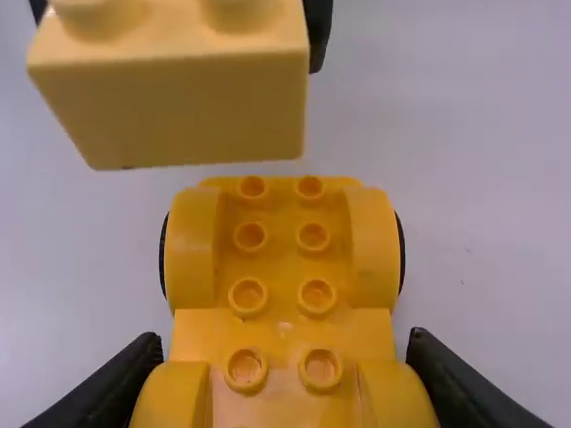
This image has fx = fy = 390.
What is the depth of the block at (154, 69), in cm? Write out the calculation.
True span ≈ 3.3 cm
Edge pixels: (28, 69), (307, 69)
Span in the image = 307 - 28 = 279 px
Depth = focal length · true span / span in the image = 390 · 3.3 / 279 = 4.6 cm
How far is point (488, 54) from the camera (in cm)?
18.0
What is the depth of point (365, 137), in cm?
15.4
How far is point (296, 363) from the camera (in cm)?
8.0
